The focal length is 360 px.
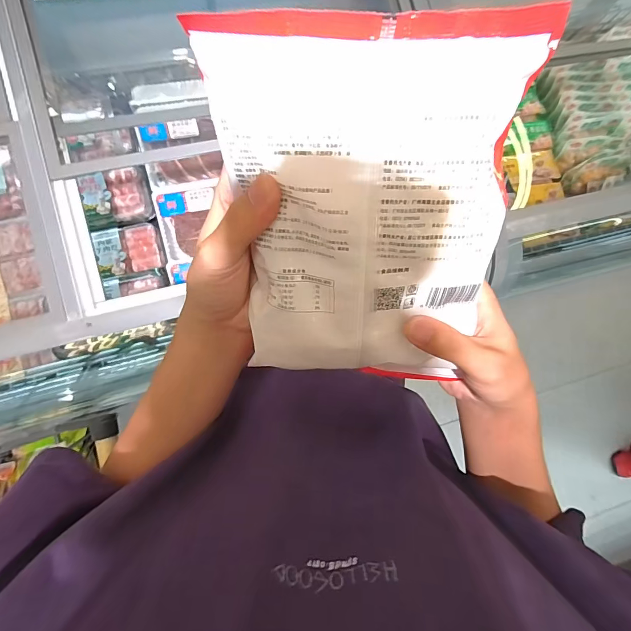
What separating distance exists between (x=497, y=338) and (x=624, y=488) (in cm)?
193.0

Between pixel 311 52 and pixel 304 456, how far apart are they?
25.6cm

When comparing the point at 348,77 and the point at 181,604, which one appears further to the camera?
the point at 181,604

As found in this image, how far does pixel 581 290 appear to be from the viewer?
1512 millimetres

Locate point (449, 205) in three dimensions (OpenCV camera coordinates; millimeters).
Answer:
(69, -57, 179)

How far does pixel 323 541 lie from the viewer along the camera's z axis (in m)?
0.218

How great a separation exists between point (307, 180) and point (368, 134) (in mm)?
36

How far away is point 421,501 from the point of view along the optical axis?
24.5 cm

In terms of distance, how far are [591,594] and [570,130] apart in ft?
4.323

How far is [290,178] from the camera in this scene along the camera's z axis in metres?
0.183

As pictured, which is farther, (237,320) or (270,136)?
(237,320)

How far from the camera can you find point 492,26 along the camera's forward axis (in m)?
0.162

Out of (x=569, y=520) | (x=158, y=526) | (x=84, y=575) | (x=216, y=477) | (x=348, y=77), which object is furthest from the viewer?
(x=569, y=520)

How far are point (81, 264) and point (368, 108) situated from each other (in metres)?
0.588

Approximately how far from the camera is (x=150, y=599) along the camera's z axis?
196 millimetres

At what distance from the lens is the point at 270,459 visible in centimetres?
27.2

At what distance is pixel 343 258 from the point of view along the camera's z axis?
0.200 m

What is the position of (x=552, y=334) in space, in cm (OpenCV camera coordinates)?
(105.1, 7.9, 155.4)

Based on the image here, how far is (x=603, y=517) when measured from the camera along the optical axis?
154.4cm

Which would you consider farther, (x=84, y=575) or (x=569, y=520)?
(x=569, y=520)

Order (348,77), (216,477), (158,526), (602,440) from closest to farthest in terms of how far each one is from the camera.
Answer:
(348,77), (158,526), (216,477), (602,440)

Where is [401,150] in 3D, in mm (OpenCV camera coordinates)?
(41, -79, 168)

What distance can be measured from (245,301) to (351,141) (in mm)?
133
